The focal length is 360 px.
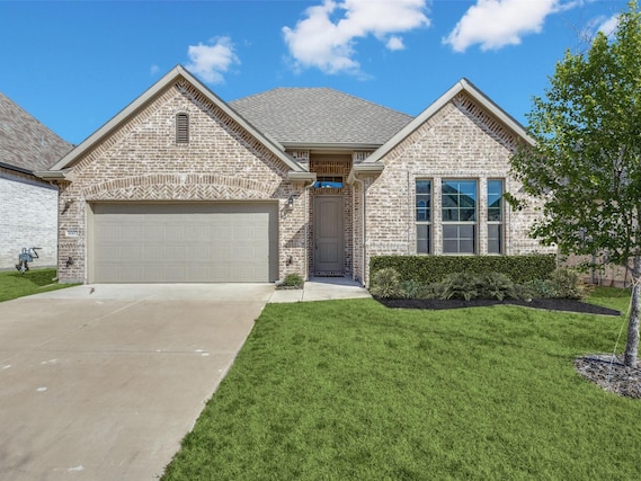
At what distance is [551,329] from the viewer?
6.05m

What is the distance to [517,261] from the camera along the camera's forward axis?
9680 mm

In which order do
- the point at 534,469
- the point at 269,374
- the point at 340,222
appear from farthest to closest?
the point at 340,222
the point at 269,374
the point at 534,469

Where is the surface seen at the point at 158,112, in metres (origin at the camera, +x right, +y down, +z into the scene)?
(-5.24, -4.15, 11.47)

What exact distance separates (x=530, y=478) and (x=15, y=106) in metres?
26.5

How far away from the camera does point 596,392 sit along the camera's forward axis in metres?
3.66

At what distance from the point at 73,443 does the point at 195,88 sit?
1096cm

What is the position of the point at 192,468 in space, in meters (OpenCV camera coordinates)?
(-0.90, 1.59, 2.48)

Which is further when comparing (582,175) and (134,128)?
(134,128)

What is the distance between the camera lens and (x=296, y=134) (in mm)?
12700

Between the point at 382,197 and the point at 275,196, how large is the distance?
3420 mm

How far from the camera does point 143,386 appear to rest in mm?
3846

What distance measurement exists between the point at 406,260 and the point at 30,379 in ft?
26.1

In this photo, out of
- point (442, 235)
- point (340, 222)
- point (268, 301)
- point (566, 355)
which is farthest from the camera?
point (340, 222)

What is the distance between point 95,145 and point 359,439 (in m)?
12.4

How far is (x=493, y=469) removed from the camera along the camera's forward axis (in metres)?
2.46

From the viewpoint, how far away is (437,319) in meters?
6.65

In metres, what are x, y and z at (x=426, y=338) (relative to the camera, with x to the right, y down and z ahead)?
(1.63, 1.50, 5.47)

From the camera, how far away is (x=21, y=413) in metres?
3.27

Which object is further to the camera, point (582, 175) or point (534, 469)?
point (582, 175)

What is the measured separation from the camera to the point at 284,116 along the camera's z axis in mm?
14057

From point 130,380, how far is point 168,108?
9882mm

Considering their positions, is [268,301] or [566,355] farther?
[268,301]
